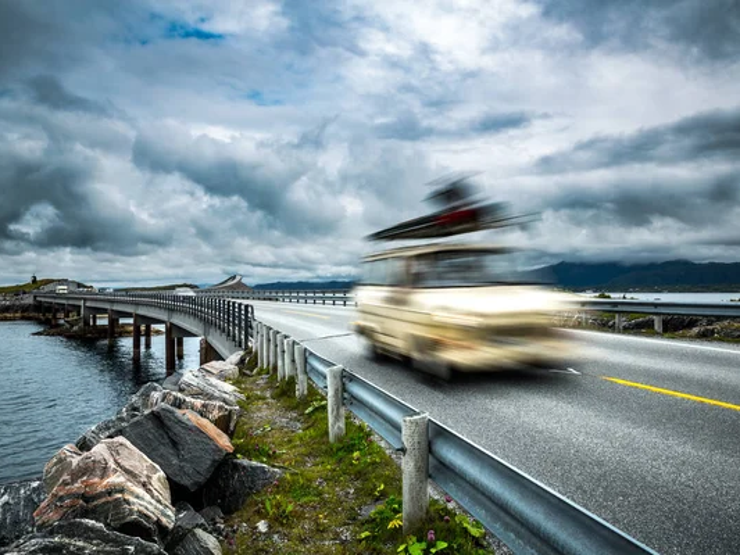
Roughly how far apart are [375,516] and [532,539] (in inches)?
69.2

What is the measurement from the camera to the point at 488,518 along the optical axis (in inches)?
100

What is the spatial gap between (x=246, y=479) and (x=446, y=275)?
3.79 metres

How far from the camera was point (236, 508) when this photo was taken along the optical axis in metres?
4.47

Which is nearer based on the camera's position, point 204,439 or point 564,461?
point 564,461

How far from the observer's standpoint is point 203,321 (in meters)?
24.9

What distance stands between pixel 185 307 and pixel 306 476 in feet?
90.0

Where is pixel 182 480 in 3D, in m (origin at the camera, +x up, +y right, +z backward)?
(-1.89, -1.74, -4.57)

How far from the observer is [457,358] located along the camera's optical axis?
6505mm

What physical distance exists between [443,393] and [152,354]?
150ft

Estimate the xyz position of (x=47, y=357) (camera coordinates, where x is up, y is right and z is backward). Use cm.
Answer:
(-648, -2608, -3974)

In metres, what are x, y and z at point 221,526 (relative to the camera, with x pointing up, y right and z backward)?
(-2.08, -1.24, -4.09)

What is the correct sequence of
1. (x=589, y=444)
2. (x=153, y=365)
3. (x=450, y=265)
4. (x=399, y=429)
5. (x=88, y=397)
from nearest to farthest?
(x=399, y=429) < (x=589, y=444) < (x=450, y=265) < (x=88, y=397) < (x=153, y=365)

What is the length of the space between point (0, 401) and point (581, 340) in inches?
981

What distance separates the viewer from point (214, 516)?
4341mm

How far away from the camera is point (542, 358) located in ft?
22.1

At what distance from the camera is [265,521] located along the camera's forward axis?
401cm

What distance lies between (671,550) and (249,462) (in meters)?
3.59

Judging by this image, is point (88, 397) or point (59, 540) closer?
point (59, 540)

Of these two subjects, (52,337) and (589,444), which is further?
(52,337)

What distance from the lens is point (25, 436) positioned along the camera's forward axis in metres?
16.9

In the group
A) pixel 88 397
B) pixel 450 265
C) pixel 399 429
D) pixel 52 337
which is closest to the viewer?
pixel 399 429

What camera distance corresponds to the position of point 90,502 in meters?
3.47
